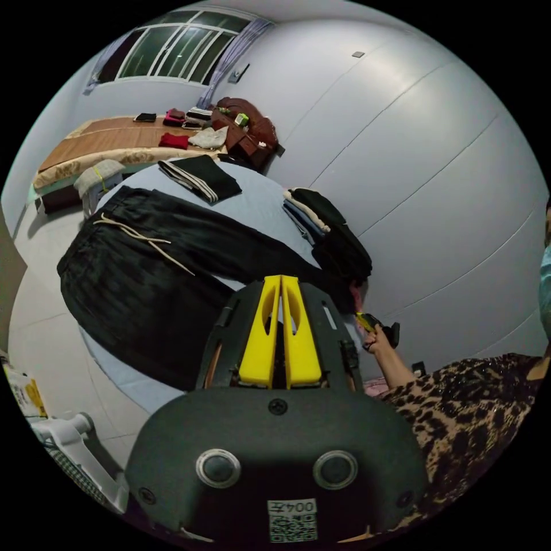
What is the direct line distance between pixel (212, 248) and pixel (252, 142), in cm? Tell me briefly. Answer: roughly 157.5 cm
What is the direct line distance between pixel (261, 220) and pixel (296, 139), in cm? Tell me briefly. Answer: roughly 113.4 cm
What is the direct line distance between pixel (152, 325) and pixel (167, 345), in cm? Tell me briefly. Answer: roughly 6.2 cm
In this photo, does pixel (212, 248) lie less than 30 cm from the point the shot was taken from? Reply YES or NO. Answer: NO.
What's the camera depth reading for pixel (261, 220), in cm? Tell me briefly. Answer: Roughly 76.7 cm.
